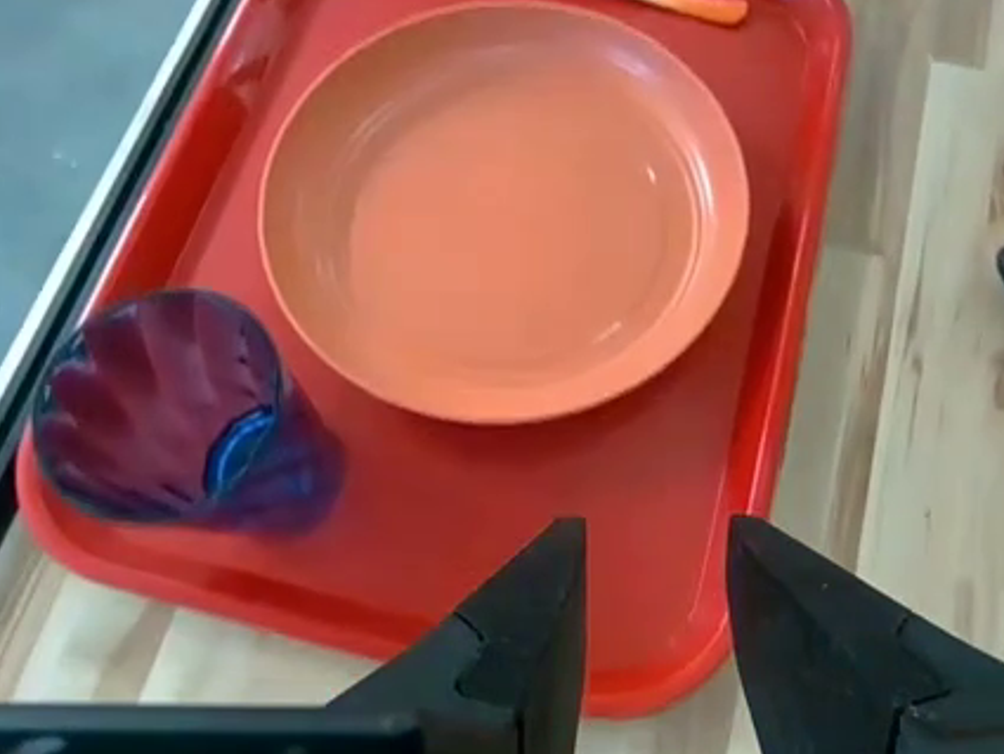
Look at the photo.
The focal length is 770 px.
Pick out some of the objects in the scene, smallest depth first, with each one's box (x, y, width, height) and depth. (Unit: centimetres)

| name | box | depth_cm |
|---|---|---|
| blue cup | [31, 291, 312, 243] | 33.6 |
| orange plate | [260, 0, 489, 423] | 42.3 |

